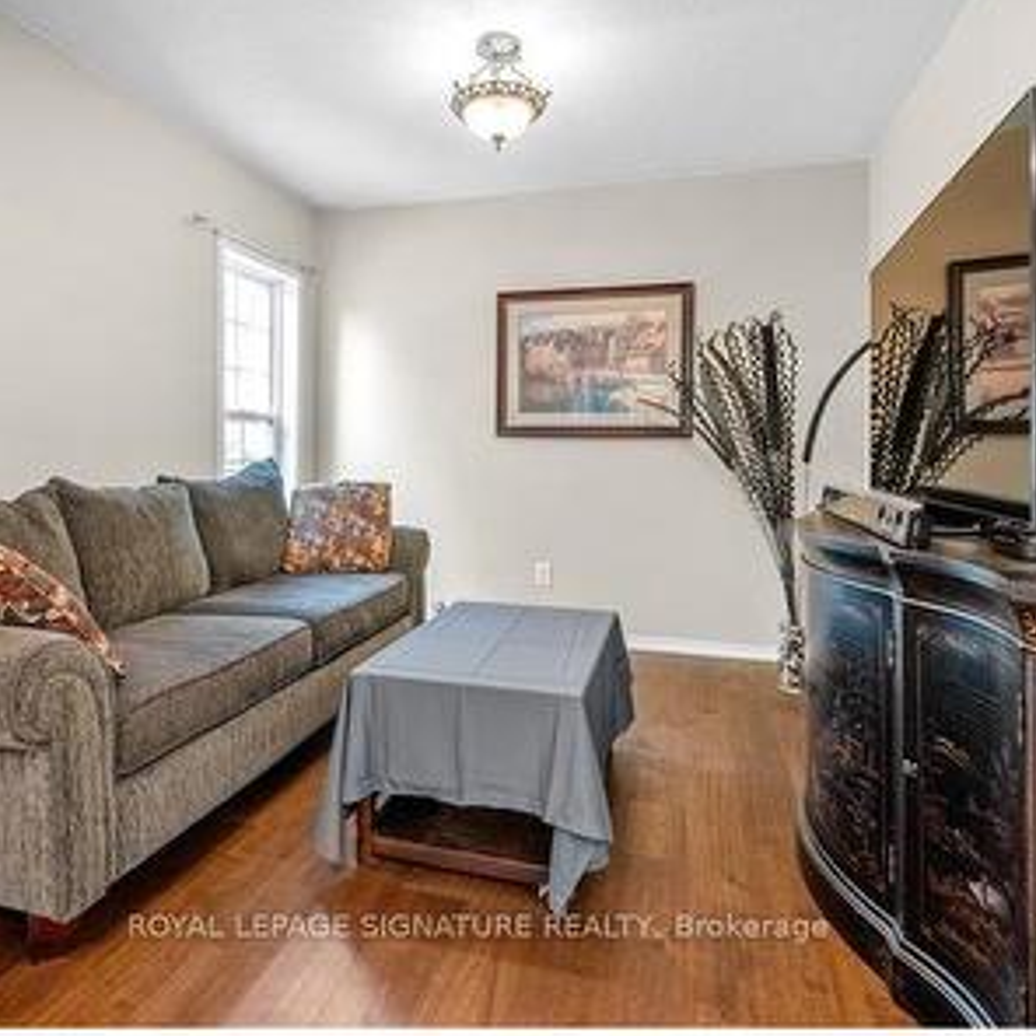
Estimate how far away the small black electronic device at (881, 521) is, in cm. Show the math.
Opposite edges: (818, 504), (930, 528)
Real size: about 22.3 cm
Apparent size = sqrt((930 - 818)^2 + (528 - 504)^2) = 115 px
Focal length: about 720 px
Distance from the camera = focal length * real size / apparent size = 720 * 22.3 / 115 = 139.6 cm
